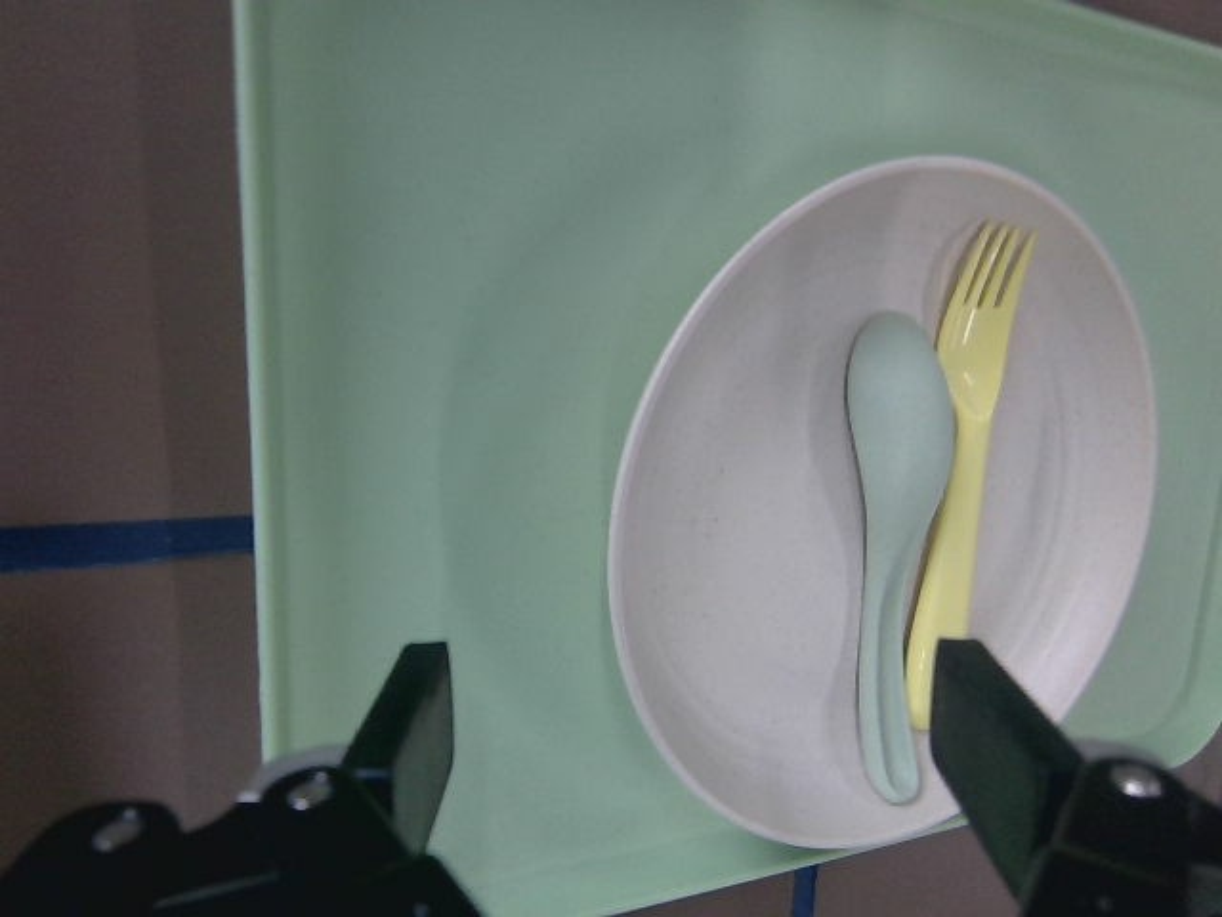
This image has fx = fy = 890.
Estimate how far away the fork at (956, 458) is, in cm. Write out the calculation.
True size ≈ 15.3 cm
Opposite edges: (912, 719), (997, 224)
Size in the image = sqrt((997 - 912)^2 + (719 - 224)^2) = 502 px
Distance = focal length * true size / size in the image = 890 * 15.3 / 502 = 27.1 cm
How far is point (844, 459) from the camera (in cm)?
26.3
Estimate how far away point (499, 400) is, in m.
0.216
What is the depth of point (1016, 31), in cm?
26.7
